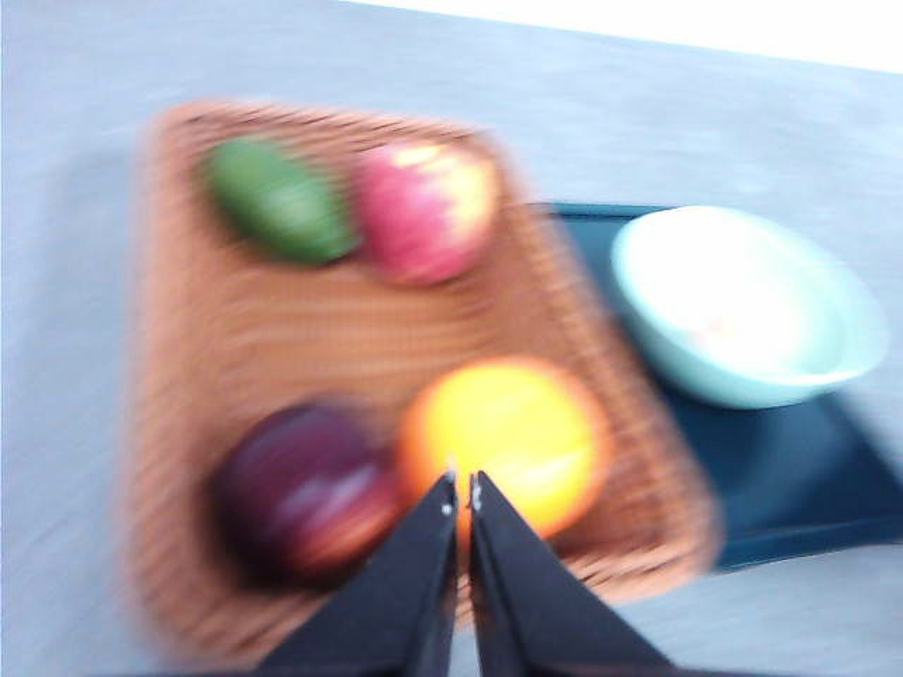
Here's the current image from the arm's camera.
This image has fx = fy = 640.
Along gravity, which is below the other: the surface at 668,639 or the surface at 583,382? surface at 668,639
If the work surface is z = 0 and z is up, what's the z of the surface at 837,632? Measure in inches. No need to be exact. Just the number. 0
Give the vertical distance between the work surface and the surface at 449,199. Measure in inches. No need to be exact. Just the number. 3
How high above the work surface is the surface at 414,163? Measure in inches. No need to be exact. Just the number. 3
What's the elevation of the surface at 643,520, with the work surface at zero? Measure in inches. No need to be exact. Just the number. 2
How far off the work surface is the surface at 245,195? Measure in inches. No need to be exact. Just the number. 2
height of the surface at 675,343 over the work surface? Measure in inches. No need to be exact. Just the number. 2
